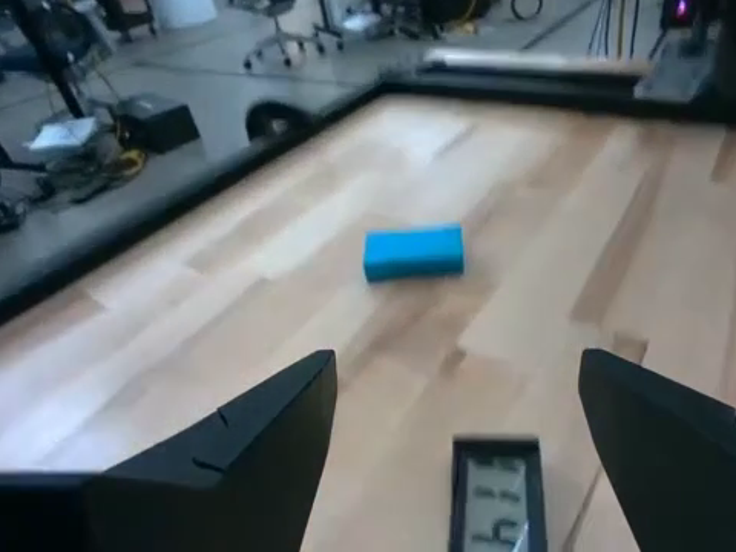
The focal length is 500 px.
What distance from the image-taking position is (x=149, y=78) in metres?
4.337

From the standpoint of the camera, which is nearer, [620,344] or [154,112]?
[620,344]

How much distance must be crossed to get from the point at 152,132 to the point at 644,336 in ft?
10.674

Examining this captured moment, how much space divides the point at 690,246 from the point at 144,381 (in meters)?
0.326

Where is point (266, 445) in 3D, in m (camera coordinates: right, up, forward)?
(-0.014, -0.023, 0.070)

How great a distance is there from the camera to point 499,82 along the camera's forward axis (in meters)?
0.524

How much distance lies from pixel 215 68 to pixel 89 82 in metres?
1.118

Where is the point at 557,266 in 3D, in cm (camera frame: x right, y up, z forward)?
(11.6, 0.6, 29.4)

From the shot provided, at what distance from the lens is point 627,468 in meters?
0.083

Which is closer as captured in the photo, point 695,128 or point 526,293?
point 526,293

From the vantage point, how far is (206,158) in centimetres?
294.2

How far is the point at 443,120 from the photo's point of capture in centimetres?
50.0

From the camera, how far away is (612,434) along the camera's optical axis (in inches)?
3.43

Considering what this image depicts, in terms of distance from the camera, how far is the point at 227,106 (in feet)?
11.949

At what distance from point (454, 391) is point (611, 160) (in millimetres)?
259

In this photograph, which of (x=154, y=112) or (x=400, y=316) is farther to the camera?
(x=154, y=112)

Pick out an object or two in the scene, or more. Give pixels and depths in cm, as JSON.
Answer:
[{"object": "rectangle", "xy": [499, 494], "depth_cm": 18.4}, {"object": "teal block", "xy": [414, 253], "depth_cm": 30.5}]

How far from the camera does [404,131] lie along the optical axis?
496mm
